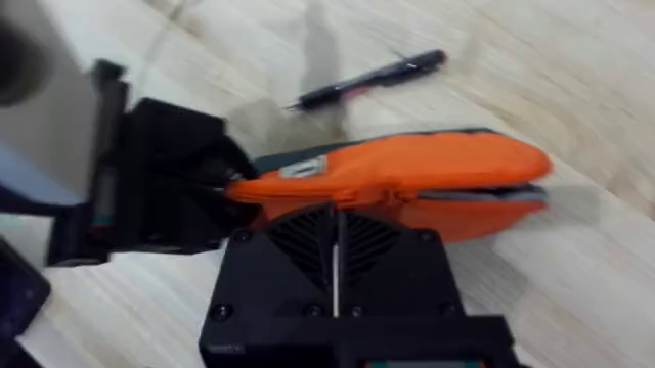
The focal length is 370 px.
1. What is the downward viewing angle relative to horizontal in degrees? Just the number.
79
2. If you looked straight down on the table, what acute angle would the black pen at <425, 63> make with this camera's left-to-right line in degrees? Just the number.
15
